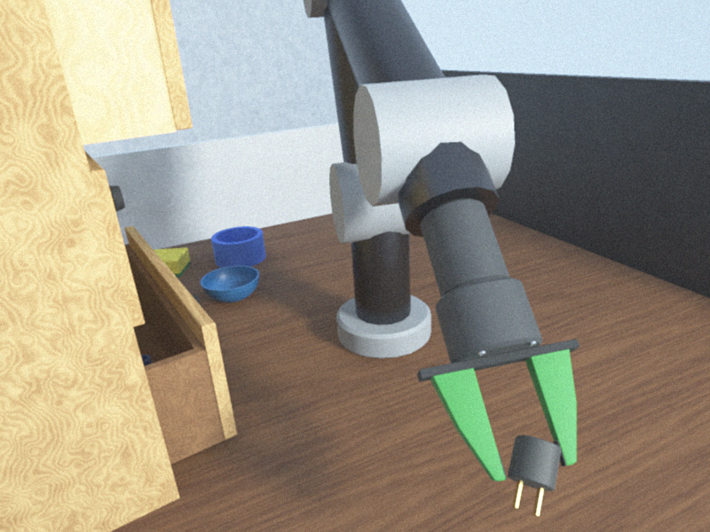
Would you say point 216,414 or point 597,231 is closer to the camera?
point 216,414

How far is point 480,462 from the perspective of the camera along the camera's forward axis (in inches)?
12.43

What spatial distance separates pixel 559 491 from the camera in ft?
1.45

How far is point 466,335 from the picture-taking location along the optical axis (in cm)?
32.8

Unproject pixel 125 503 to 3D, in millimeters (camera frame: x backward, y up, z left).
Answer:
(-431, -200, 193)

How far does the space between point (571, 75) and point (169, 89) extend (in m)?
0.72

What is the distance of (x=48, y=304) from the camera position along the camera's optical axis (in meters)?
0.35

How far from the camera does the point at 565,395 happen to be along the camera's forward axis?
33.1 cm

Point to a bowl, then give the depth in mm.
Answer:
(230, 281), 844 mm

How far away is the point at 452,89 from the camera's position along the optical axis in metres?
0.38

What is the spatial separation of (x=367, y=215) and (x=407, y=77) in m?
0.19

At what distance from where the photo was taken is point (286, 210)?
127.4 cm

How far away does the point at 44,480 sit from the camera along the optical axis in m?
0.39

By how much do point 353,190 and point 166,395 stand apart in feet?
0.92

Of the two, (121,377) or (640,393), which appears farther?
(640,393)

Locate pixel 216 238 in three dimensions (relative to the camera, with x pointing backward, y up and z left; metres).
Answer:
(-0.947, 0.050, 0.255)

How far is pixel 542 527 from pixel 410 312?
12.13 inches

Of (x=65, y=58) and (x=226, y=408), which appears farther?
(x=226, y=408)

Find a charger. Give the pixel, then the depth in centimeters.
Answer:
(533, 467), 30.3 centimeters
